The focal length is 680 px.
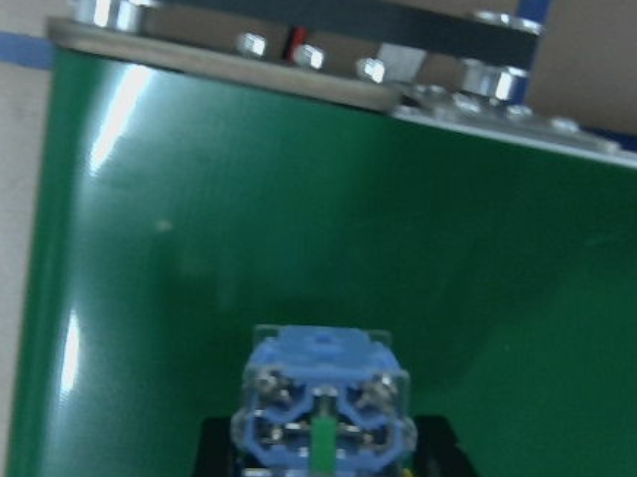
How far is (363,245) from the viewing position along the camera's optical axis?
0.167 m

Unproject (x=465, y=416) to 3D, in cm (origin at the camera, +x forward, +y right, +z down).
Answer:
(18.4, 3.9, 4.7)

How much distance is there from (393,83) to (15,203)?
0.141 metres

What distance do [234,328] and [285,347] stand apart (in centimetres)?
2.4

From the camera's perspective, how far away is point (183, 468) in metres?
0.181

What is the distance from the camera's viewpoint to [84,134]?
0.152 m

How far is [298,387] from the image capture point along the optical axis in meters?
0.144

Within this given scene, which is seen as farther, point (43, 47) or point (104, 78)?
point (43, 47)

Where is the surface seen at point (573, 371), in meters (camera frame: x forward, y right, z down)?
(0.183, 0.066, 0.034)

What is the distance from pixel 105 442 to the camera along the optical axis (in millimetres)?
177

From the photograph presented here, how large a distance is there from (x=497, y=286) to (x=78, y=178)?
0.346 feet

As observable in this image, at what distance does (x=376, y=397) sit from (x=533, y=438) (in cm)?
6.6

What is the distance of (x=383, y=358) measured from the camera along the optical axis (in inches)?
5.93

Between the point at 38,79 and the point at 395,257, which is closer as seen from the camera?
the point at 395,257

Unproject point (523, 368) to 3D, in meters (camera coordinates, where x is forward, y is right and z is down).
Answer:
(0.181, 0.053, 0.034)

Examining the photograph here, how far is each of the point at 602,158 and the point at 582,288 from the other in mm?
33

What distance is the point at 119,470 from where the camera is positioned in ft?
0.589

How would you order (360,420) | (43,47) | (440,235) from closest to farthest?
(360,420) < (440,235) < (43,47)

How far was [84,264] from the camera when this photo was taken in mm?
161

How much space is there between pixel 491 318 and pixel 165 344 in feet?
0.271

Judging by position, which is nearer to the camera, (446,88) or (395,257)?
(395,257)

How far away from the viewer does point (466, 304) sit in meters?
0.174

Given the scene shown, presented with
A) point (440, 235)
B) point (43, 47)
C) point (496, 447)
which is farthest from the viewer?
point (43, 47)
